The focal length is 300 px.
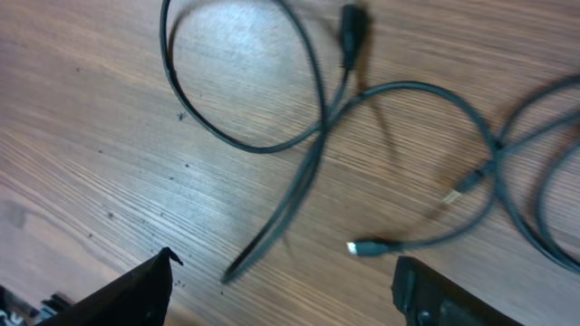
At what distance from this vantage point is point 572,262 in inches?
8.19

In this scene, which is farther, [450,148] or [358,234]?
[358,234]

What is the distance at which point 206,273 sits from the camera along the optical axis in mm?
328

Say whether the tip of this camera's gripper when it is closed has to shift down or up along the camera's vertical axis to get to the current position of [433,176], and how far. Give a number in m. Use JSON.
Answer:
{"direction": "up", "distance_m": 0.024}

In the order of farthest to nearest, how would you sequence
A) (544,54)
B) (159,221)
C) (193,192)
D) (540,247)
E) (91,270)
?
(91,270), (159,221), (193,192), (540,247), (544,54)

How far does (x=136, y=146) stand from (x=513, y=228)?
0.354 m

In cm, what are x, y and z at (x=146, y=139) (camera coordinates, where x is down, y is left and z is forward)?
(-2.5, 15.0, 31.2)

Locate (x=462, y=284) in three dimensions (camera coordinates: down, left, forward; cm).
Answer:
(10.0, -14.3, 23.8)

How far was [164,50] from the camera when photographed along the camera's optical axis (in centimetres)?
27.9

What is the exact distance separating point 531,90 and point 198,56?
26.1 centimetres

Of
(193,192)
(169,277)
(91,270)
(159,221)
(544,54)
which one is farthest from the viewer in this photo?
(91,270)

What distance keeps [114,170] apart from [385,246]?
11.98 inches

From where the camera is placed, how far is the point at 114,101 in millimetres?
316

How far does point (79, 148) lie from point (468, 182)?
0.410 m

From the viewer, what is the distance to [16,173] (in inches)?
15.89

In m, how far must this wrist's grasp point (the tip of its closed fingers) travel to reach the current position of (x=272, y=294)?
0.234

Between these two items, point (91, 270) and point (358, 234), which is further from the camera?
point (91, 270)

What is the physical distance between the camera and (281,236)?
28.4 centimetres

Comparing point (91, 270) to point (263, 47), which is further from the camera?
point (91, 270)

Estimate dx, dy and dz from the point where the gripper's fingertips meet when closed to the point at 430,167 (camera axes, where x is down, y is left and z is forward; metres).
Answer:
(-0.031, -0.111, 0.131)

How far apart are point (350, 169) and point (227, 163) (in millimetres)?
117

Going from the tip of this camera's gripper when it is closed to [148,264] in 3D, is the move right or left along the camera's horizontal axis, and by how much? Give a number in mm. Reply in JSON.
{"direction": "left", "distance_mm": 39}

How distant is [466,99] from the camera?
0.682 feet

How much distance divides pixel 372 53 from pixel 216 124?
0.151 metres

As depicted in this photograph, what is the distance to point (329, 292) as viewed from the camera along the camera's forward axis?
0.280 metres

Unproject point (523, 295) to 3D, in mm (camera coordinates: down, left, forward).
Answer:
(103, -182, 224)

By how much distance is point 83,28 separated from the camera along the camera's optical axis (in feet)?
1.009
